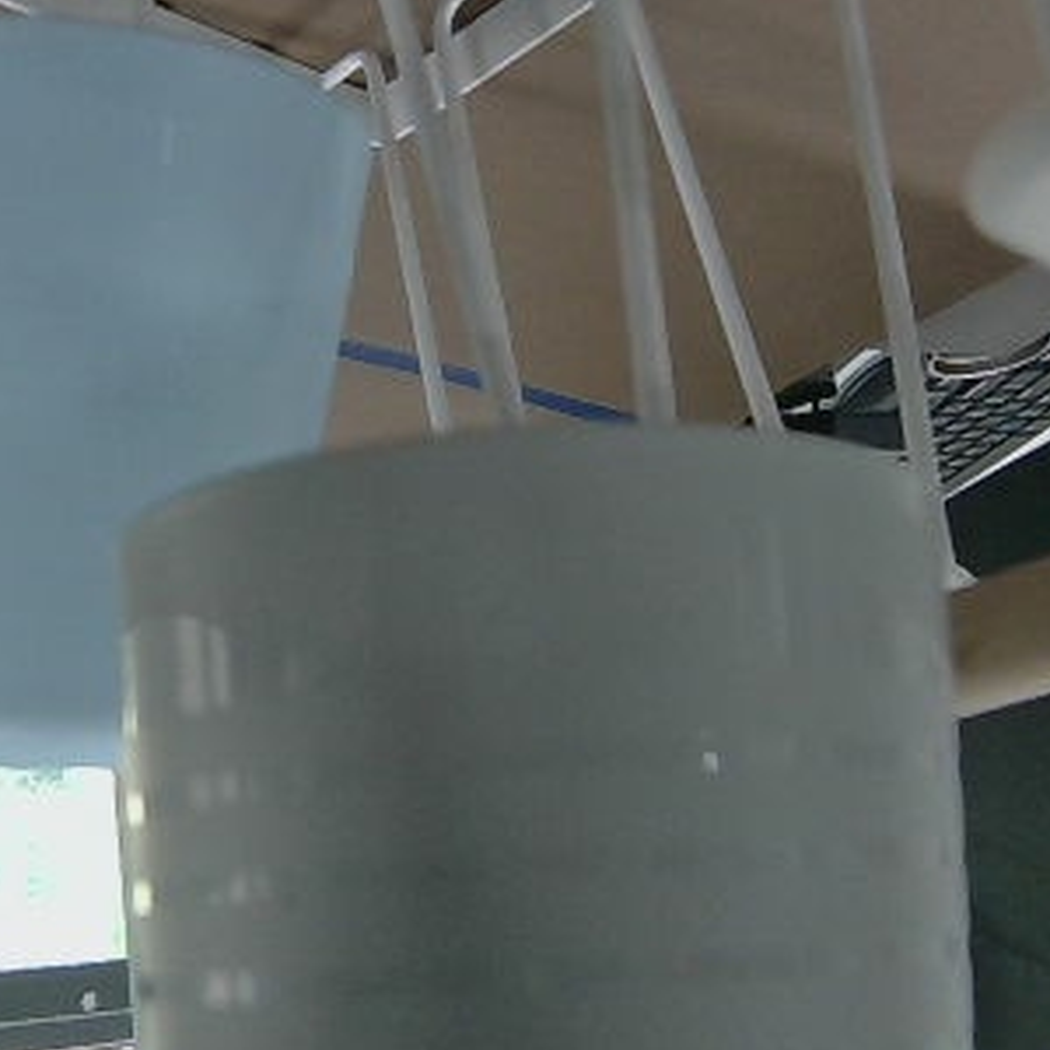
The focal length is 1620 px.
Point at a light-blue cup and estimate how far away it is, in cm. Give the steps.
Location: (75, 379)
Endpoints: (82, 22), (82, 764)
Size in the image = 764 - 22 = 742 px
Real size ≈ 8.4 cm
Depth = focal length * real size / size in the image = 1620 * 8.4 / 742 = 18.3 cm
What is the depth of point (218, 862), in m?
0.109
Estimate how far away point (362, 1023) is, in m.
0.102
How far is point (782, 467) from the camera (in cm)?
10.8
